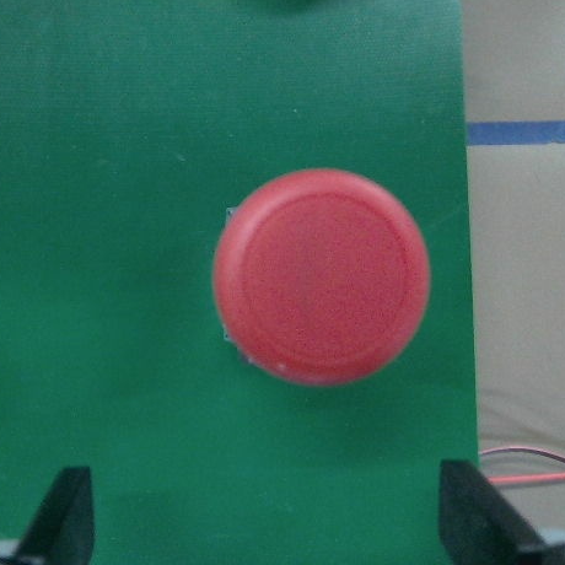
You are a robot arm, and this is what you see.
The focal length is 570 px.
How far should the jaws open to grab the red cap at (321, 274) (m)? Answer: 0.06 meters
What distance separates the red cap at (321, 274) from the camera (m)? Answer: 0.14 meters
